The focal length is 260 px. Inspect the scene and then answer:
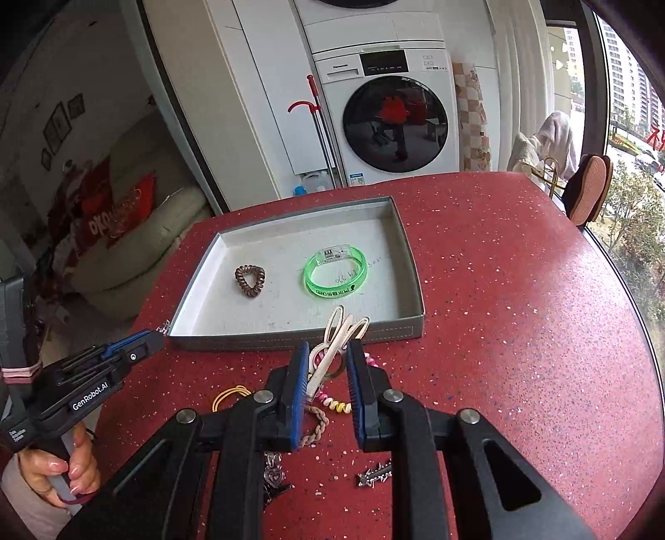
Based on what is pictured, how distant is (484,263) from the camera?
10.55 inches

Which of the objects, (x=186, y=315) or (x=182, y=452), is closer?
(x=182, y=452)

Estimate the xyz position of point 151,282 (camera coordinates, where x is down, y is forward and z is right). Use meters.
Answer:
(-0.004, 0.961, -0.784)

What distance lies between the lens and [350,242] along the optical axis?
1.139 ft

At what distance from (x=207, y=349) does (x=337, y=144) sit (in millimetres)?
1122

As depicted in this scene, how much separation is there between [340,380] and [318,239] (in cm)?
21.5

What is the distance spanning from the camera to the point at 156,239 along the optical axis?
830 mm

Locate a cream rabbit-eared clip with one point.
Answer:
[339,337]

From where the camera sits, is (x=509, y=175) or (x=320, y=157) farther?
(x=320, y=157)

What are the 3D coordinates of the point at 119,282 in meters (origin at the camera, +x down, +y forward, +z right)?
(-0.007, 0.971, -1.027)

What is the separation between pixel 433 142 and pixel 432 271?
3.507 ft

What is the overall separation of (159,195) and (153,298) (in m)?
1.153

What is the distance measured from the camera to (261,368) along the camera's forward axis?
0.253 metres

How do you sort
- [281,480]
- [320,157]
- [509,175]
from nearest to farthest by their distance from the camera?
1. [281,480]
2. [509,175]
3. [320,157]

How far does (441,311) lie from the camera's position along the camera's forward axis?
0.244m

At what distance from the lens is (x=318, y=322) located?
0.271m

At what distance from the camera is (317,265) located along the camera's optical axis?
329 mm

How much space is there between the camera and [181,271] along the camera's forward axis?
17.06 inches
